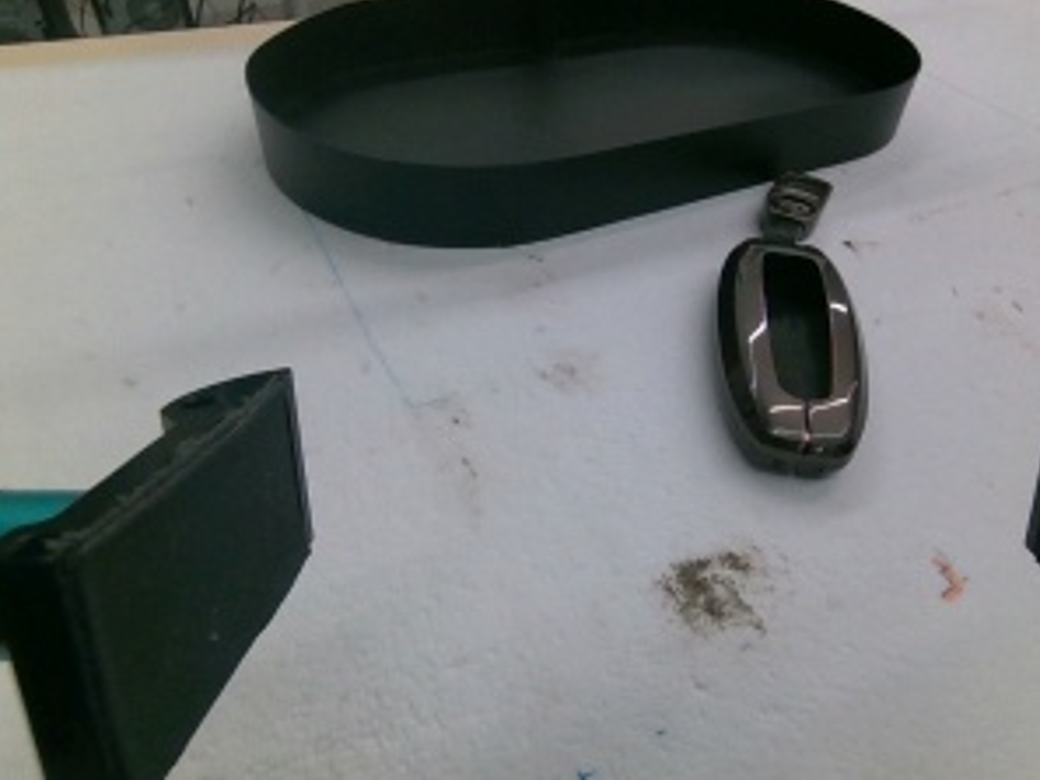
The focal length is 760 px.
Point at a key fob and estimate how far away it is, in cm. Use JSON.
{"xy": [793, 355], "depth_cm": 20.9}
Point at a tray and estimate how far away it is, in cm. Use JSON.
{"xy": [551, 204], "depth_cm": 25.2}
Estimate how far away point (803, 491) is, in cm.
19.0
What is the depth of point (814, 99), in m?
0.37
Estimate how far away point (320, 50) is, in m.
0.31
